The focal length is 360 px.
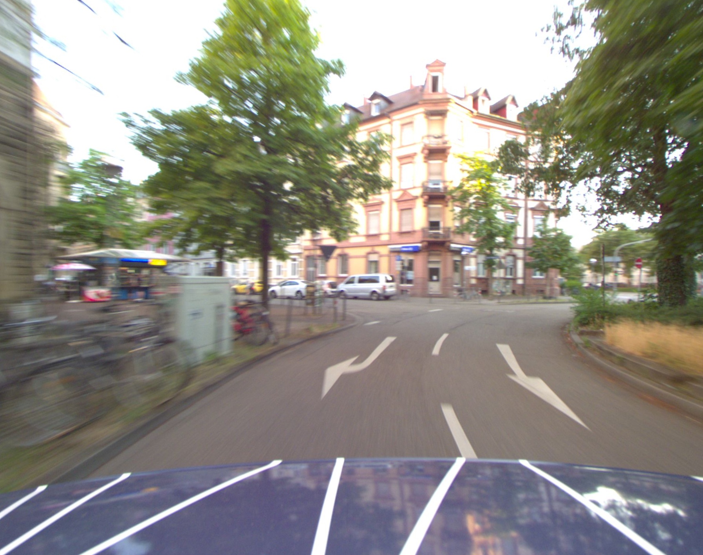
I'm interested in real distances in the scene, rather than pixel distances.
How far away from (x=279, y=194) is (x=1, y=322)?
21.4ft

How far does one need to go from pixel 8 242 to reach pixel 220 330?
4852 mm

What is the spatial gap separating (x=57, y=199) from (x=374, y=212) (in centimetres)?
2597

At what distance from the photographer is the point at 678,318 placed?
33.2ft

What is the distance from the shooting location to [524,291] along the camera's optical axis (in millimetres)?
33299

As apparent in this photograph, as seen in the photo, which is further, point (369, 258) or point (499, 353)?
point (369, 258)

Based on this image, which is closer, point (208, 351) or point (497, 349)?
point (208, 351)

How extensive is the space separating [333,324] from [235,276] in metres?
34.8

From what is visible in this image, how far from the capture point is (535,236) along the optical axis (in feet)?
99.8

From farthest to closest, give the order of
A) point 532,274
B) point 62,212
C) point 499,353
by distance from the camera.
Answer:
point 532,274 > point 62,212 > point 499,353

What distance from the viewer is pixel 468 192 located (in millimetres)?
25486

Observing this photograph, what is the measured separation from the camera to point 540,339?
10472 mm

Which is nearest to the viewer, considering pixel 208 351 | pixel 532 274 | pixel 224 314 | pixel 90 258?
pixel 208 351

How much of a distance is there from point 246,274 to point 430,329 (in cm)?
3554

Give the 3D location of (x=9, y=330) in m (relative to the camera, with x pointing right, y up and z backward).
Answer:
(-6.74, -1.05, -6.81)

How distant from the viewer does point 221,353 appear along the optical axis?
22.1 ft

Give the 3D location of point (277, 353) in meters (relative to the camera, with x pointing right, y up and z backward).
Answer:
(-1.61, -1.66, -7.73)

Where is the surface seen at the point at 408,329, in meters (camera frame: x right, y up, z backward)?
(1.88, -1.72, -11.84)

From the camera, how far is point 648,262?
8.11m

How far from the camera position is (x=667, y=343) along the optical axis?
6018mm

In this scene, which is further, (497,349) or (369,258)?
(369,258)

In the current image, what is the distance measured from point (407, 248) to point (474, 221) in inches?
228

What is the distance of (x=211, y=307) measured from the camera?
636 cm
